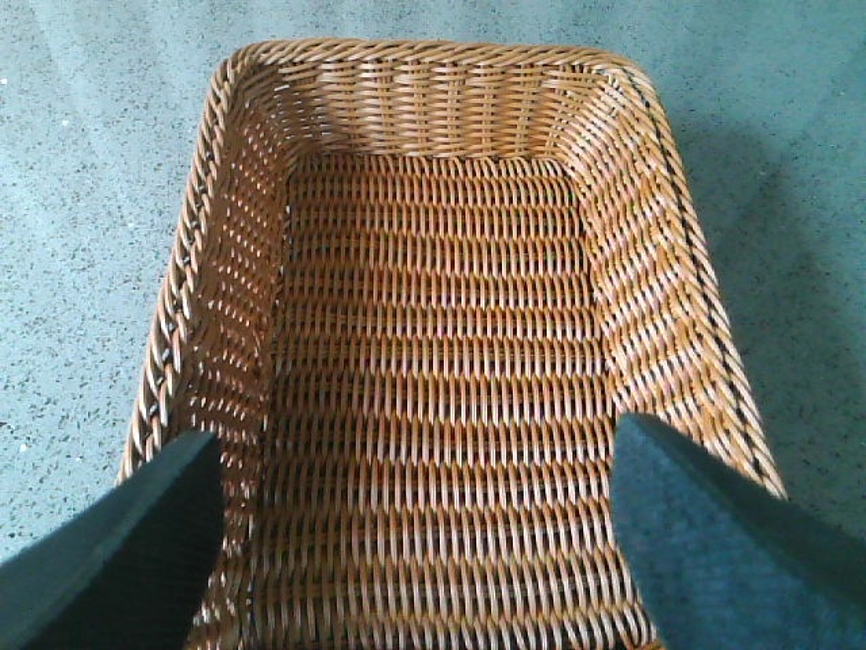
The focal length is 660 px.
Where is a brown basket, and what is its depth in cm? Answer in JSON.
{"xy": [440, 267], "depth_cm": 36.3}
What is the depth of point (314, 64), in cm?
37.5
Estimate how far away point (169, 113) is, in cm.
43.5
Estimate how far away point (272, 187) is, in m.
0.377
